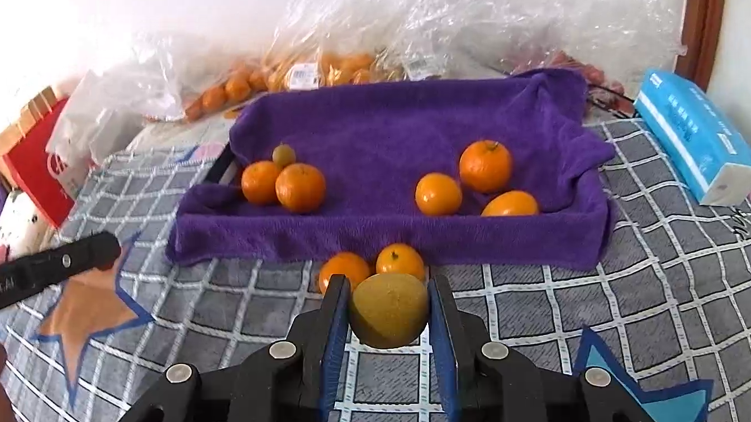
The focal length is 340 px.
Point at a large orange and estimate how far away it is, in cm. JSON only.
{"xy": [299, 184], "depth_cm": 26.2}
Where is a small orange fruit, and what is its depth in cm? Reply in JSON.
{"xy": [486, 164], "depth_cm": 25.3}
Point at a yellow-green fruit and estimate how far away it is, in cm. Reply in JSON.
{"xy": [389, 305], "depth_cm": 10.3}
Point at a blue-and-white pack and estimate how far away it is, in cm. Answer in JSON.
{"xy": [672, 99], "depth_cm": 24.8}
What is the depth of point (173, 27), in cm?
49.0
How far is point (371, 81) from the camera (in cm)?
41.1
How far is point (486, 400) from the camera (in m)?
0.07
